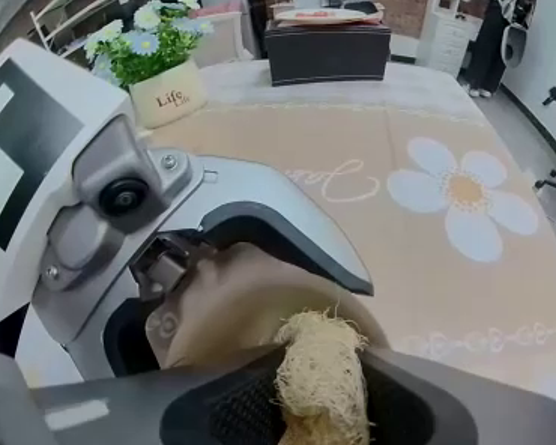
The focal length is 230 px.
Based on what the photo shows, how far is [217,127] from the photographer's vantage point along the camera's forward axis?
32.4cm

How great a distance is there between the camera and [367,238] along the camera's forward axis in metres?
0.18

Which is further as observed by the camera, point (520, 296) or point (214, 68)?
point (214, 68)

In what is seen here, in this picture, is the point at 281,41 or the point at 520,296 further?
the point at 281,41

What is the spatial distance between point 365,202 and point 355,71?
0.962 feet

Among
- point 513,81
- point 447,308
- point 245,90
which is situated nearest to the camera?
point 447,308

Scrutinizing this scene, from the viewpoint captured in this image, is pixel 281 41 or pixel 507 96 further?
pixel 507 96

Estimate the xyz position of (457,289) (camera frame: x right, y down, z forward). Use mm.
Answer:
(140, 53, 138)

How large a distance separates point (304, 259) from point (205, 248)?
0.12m

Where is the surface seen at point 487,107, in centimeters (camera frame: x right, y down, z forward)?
(215.7, -130.7, 164.4)

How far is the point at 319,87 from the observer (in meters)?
0.36

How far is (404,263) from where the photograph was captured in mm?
161

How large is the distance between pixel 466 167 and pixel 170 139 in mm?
408

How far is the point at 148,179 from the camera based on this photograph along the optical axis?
0.10m

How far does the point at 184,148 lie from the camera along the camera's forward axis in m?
0.31

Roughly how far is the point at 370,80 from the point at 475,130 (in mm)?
207

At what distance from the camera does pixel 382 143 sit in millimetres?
250

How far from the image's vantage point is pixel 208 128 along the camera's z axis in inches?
12.89

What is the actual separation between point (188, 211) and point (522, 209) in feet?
1.03

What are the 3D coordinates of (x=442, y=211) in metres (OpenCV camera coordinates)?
(0.157, -0.013, 0.182)

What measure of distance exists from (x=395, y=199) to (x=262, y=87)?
0.32 metres

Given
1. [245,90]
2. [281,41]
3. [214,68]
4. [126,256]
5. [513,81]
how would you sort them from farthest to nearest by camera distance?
[513,81]
[214,68]
[245,90]
[281,41]
[126,256]

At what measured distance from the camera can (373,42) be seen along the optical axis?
0.987ft
